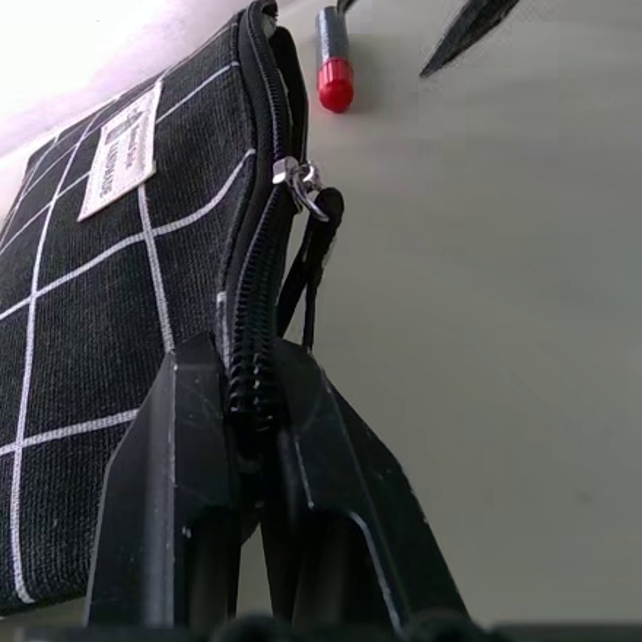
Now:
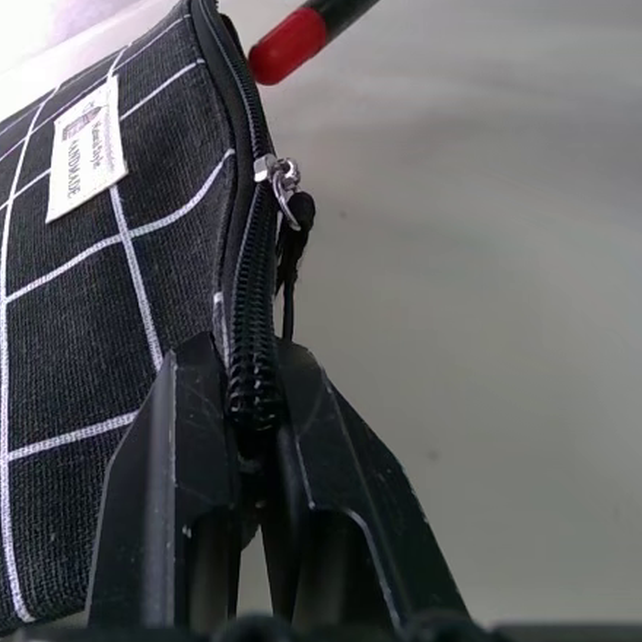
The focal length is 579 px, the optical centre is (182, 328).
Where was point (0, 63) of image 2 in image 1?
[88, 82]
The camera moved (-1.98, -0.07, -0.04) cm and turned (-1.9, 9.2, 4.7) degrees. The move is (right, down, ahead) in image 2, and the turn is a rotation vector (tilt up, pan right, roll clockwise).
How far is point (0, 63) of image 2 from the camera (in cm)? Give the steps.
In image 1: (88, 82)
Lens distortion: small
Without the rotation = (88, 82) rotated by (1.9, -9.2, -4.7) degrees = (-35, 61)
Disparity in x = -35 - 0 = -35 px
Pixels from centre = -35 - 182 = -217 px
Depth = (focal length × move right - pixels from centre × move ahead) / disparity = (579 × (-1.98) - (-217) × (-0.04)) / (-35) = (-1146.42 - 8.68) / (-35) = -1155.1 / (-35) = 33.0 cm
